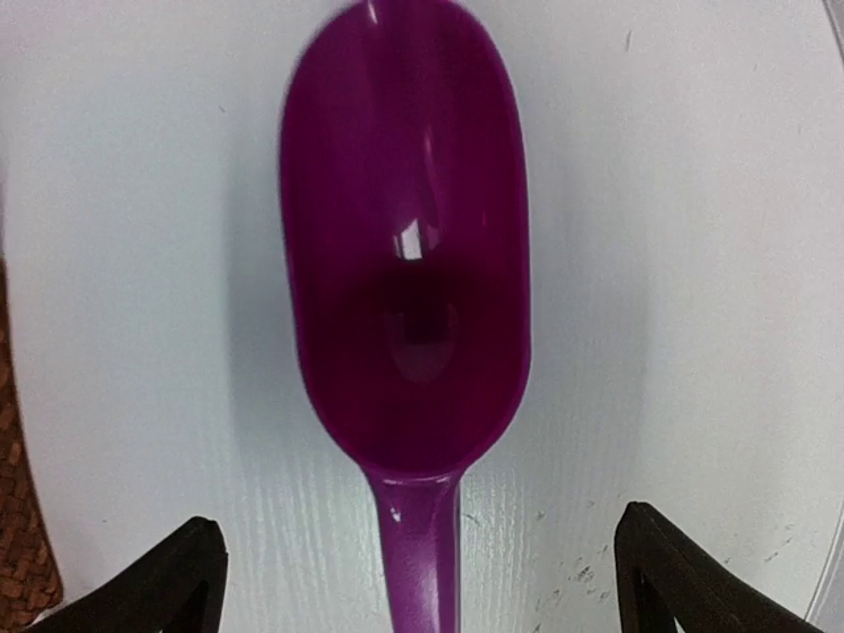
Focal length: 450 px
Input: Is the magenta scoop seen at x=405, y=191 beyond where the jaws end up after a 15cm advance along their pointing direction? True or false?
Output: False.
Input: up or down, end-effector frame, gripper line to the magenta scoop, how far
Round it.
Output: 6cm up.
